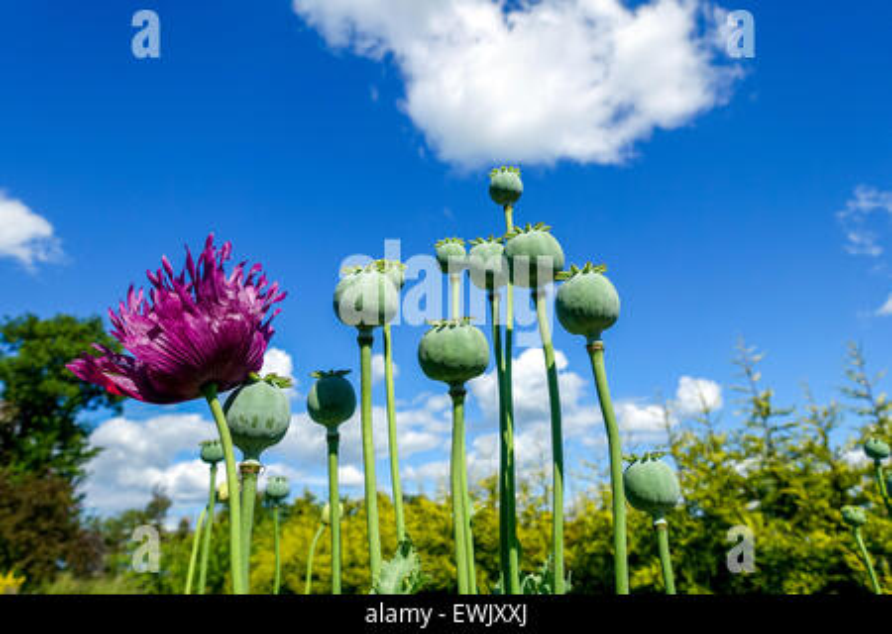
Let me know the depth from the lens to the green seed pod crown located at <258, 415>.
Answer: It's about 44.5 centimetres away.
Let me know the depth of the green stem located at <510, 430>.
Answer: It's about 52.9 centimetres away.
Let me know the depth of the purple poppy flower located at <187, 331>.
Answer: It's about 43.5 centimetres away.
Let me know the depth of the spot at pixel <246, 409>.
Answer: It's about 44.6 centimetres away.
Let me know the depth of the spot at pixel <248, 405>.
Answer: It's about 44.7 centimetres away.
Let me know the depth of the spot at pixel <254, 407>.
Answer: It's about 44.6 centimetres away.
